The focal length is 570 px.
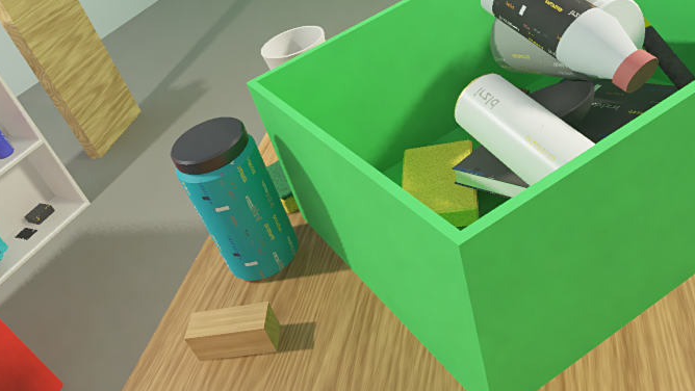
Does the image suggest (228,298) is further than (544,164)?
Yes

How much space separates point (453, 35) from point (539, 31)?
0.477ft

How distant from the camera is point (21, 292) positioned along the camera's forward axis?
5.822 feet

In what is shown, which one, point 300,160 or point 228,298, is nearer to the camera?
point 300,160

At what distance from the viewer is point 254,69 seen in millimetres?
2641

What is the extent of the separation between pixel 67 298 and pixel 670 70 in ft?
5.518

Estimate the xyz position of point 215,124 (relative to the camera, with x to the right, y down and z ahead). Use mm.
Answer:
(-121, -65, 514)

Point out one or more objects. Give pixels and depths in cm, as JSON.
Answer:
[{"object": "can", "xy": [517, 128], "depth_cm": 45.3}, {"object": "bottle", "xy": [565, 25], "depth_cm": 45.7}, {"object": "sponge", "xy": [439, 181], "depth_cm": 55.8}, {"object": "jar", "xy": [235, 197], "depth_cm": 49.6}]

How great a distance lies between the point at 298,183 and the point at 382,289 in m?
0.139

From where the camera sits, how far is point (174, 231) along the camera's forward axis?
1810mm

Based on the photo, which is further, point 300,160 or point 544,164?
point 300,160

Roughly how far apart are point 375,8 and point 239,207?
8.132ft

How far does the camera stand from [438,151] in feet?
1.955

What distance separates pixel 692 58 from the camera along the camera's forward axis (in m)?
0.592

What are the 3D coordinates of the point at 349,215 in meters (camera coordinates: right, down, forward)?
(0.001, 0.016, 0.449)

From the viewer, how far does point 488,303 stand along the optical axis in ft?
1.083

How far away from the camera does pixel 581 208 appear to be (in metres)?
0.334

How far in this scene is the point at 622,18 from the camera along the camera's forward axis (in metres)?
0.504
